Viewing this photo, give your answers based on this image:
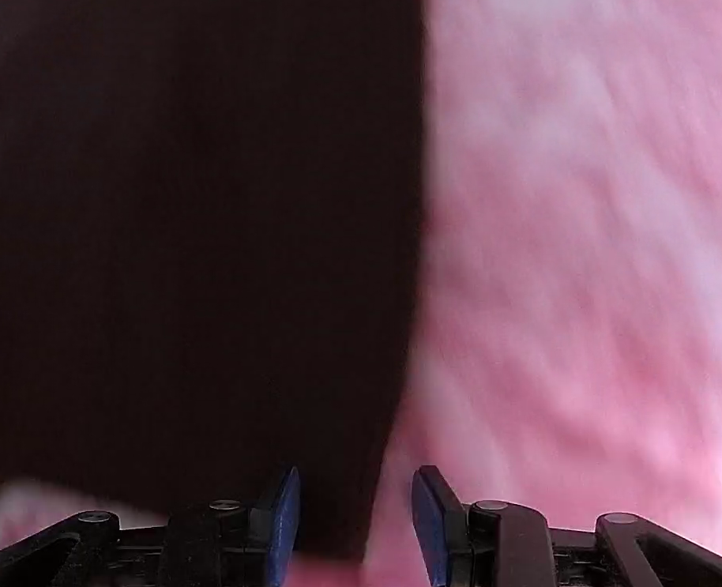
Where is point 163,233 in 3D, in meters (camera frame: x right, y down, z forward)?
(-0.063, -0.020, 0.183)

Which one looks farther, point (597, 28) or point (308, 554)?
point (597, 28)

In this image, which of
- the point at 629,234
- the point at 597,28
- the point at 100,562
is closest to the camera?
the point at 100,562

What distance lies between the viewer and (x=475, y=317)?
0.555ft

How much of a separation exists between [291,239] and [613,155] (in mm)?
109

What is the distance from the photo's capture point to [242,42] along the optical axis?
21.5 centimetres

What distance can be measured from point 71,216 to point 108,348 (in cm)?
5.4

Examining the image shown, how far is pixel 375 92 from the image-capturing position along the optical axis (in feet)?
0.655

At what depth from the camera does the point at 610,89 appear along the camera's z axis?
7.45 inches

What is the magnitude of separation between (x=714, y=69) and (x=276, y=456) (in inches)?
8.39

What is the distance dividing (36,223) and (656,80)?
232 mm

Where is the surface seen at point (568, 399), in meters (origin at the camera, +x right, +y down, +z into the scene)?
(0.058, 0.029, 0.157)

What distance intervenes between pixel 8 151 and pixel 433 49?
6.89 inches

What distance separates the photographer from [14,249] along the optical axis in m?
0.188

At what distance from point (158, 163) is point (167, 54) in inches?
2.28

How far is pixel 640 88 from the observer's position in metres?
0.188

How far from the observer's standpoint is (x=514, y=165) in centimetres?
18.4

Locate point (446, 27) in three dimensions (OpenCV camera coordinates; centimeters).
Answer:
(3.3, -10.3, 21.0)

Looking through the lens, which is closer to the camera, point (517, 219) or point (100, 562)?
point (100, 562)

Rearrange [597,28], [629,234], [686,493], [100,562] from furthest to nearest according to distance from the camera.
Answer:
[597,28], [629,234], [686,493], [100,562]

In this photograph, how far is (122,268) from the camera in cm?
17.9

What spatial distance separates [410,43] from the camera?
20.8 cm
